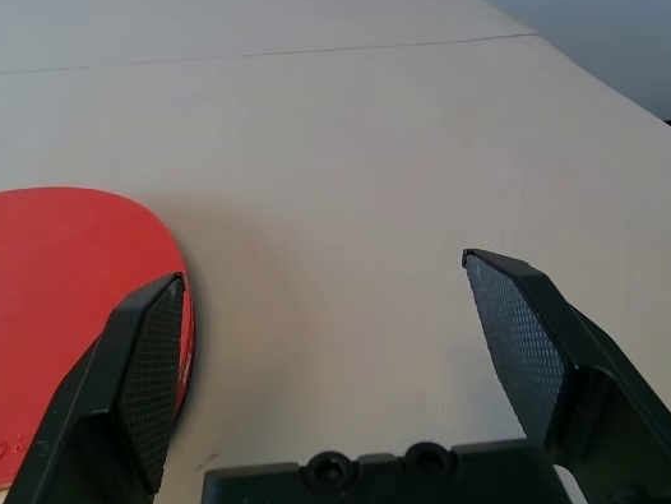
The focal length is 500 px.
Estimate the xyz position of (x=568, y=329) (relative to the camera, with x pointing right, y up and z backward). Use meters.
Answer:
(0.043, -0.014, -0.094)

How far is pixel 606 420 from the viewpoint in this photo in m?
0.09

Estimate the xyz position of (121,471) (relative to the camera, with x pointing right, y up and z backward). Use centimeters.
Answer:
(-3.9, -4.0, -9.0)

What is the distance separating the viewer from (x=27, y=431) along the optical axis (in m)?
0.16

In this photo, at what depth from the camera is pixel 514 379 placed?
110 mm

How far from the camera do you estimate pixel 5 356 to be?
17.3 centimetres

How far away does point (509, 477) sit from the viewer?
0.06 m

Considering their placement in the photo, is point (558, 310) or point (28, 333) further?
point (28, 333)

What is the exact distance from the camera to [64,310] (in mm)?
187

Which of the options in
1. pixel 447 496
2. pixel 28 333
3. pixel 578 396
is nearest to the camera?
pixel 447 496

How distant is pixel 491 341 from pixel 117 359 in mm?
83

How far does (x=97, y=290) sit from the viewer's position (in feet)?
0.64

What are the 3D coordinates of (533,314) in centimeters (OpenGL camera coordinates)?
(3.8, -1.2, -9.9)

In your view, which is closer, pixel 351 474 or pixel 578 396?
pixel 351 474

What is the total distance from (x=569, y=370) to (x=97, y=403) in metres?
0.08

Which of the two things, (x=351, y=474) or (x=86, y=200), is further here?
(x=86, y=200)

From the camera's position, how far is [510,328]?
11.0 centimetres

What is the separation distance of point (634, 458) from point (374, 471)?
45 millimetres

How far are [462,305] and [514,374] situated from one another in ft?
0.32

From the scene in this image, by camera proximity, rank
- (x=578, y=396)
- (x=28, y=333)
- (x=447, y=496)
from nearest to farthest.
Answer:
(x=447, y=496) → (x=578, y=396) → (x=28, y=333)

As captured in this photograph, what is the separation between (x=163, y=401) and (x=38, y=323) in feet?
0.35

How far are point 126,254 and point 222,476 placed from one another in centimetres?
16.4

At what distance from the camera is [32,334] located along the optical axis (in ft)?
0.59
